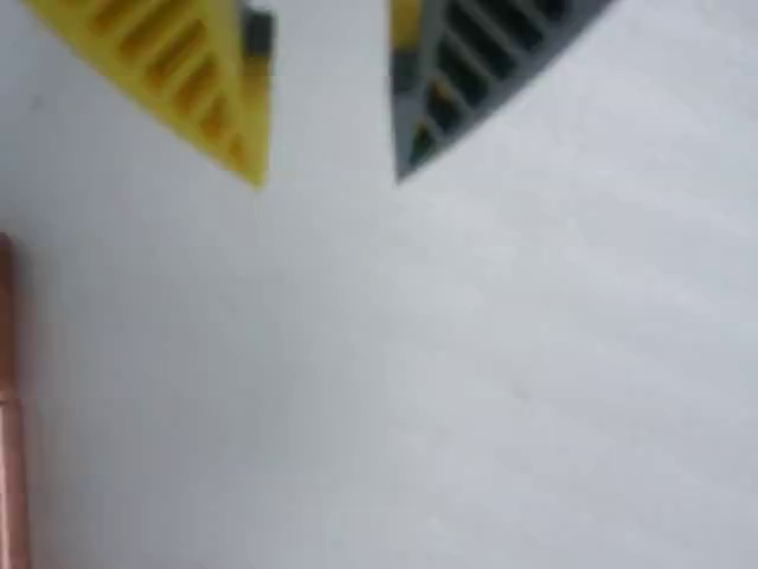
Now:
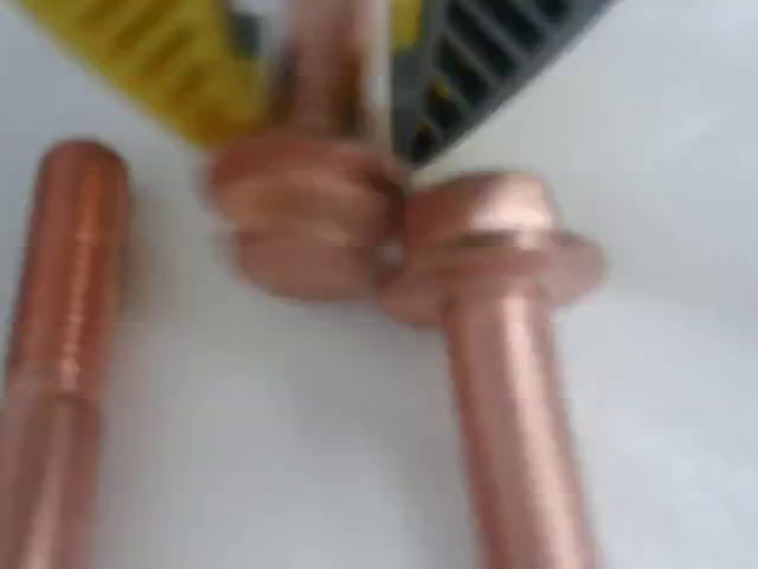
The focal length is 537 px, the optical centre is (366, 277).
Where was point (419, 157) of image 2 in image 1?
on the gripper
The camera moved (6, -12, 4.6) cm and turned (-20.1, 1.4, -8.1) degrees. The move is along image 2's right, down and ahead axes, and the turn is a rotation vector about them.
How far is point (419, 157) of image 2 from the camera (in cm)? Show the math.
In image 1: it moves with the camera, so can't triangulate
Depth by eye ≈ 9.6 cm
